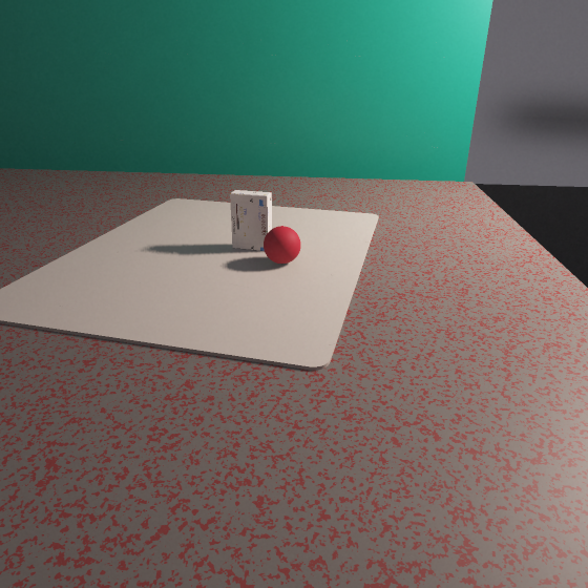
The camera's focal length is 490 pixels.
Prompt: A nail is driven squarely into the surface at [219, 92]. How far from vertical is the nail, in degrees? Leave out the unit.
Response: 90

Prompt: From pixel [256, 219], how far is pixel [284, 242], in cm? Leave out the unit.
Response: 6.1

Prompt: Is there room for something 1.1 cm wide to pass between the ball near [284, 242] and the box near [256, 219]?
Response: Yes.

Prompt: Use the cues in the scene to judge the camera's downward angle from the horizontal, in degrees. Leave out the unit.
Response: 25

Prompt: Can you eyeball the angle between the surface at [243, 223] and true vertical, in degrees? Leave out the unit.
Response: 0

